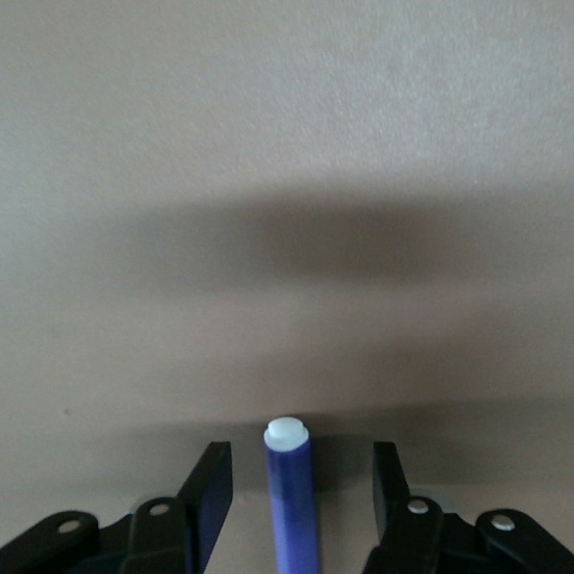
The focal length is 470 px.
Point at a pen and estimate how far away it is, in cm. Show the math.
Location: (291, 502)
Opposite edges: (270, 498), (313, 494)
Span in pixels = √((313 - 270)² + (498 - 494)²) = 43 px
Actual span ≈ 1.5 cm
Depth = focal length × actual span / span in pixels = 470 × 1.5 / 43 = 16.4 cm
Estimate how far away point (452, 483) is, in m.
0.160
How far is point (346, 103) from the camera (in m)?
0.131
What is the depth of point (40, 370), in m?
0.167
